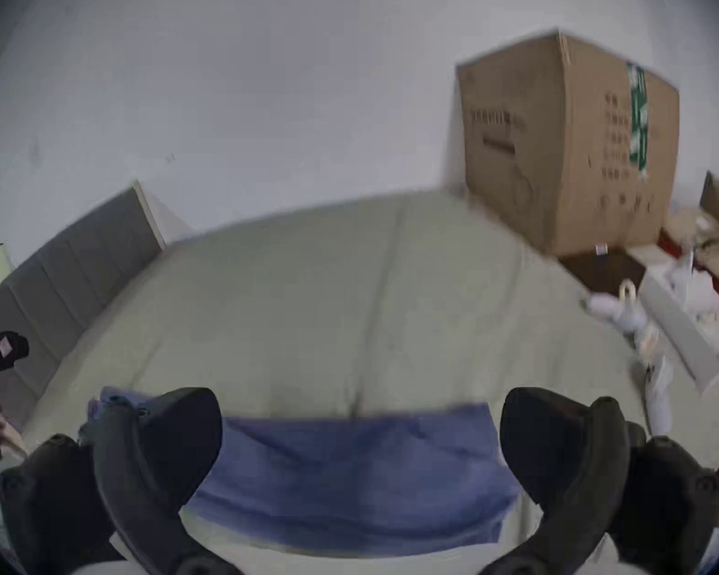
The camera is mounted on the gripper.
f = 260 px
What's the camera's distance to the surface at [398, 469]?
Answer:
I'd say 24.9 centimeters.
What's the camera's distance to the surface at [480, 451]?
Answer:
I'd say 24.8 centimeters.
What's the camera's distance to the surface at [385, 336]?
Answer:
I'd say 42.1 centimeters.
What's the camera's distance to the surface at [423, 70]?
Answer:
I'd say 71.6 centimeters.
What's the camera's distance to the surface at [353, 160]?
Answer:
I'd say 93.9 centimeters.
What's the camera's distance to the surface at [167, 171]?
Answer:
I'd say 91.1 centimeters.
